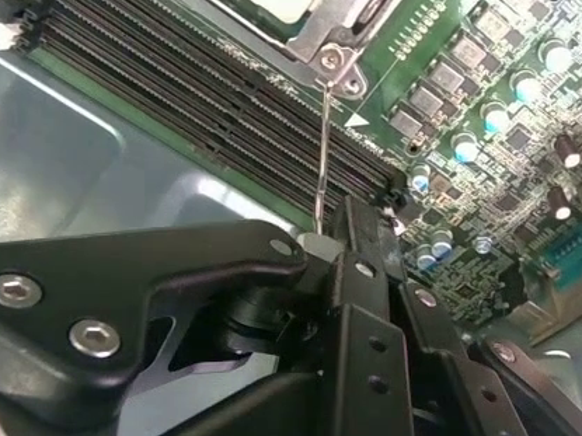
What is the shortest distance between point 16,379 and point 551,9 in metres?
0.178

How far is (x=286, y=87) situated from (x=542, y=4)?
0.286 feet

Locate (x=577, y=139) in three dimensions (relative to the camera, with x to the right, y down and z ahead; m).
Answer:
(0.102, -0.028, 0.195)

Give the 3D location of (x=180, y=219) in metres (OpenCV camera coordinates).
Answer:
(-0.040, 0.001, 0.207)

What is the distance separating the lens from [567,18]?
0.174 meters

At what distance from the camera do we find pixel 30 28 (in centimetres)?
19.4

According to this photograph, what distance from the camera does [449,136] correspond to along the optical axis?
203 mm

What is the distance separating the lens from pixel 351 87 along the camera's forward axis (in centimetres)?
20.0

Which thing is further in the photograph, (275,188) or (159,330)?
(275,188)

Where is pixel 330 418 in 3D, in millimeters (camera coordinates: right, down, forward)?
(5, 26, 71)

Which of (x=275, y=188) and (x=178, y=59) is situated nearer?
(x=178, y=59)

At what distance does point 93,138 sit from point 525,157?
159 mm

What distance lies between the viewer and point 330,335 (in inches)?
3.61

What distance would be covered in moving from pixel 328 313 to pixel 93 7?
150 millimetres

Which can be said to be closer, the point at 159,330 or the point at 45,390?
the point at 45,390

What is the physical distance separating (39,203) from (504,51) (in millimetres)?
156

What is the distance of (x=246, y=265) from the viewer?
0.330 feet

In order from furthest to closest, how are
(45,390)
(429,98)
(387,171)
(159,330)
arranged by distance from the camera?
1. (387,171)
2. (429,98)
3. (159,330)
4. (45,390)

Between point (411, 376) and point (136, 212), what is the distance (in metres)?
0.125

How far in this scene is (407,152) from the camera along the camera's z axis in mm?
209

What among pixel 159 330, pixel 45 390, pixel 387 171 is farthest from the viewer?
pixel 387 171

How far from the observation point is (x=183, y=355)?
0.103 metres

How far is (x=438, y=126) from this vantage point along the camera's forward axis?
0.659ft
